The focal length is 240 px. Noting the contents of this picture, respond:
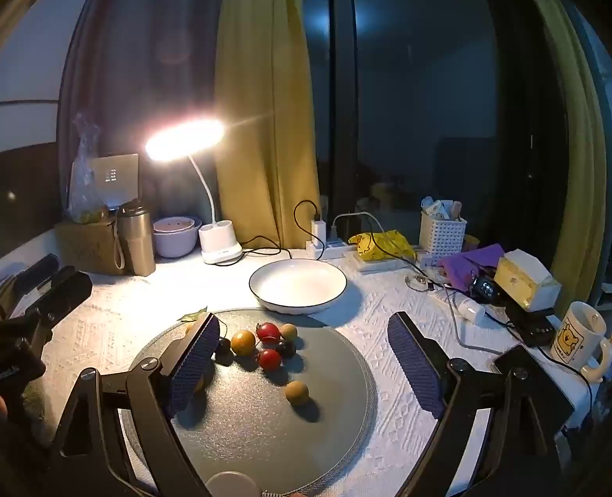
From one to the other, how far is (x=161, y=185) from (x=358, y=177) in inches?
22.59

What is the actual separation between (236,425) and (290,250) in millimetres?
483

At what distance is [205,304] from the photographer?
15.87 inches

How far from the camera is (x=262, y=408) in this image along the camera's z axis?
0.218 meters

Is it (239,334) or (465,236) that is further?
(465,236)

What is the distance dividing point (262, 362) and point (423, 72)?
853 millimetres

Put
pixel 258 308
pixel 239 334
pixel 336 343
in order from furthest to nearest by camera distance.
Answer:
pixel 258 308 → pixel 336 343 → pixel 239 334

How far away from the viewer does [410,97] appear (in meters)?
0.573

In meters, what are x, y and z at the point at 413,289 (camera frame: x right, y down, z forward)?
(0.215, 0.082, 0.445)

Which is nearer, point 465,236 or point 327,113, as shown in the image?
point 465,236

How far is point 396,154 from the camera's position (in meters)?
0.642

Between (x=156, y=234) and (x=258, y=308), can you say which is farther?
(x=156, y=234)

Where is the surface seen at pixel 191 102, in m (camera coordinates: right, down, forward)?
(-0.300, -0.383, 0.498)

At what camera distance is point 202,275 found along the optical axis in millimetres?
499

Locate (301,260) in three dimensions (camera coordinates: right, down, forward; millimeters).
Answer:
(-10, 26, 518)

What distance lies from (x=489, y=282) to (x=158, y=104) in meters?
0.899

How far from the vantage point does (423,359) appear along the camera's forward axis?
7.5cm

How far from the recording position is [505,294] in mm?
341

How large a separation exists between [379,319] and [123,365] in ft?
1.321

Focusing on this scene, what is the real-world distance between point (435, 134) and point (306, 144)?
1.467ft

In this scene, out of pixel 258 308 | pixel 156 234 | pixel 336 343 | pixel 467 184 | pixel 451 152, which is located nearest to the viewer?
pixel 336 343

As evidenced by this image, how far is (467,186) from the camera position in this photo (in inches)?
28.54

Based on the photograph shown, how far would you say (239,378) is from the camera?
0.256 metres
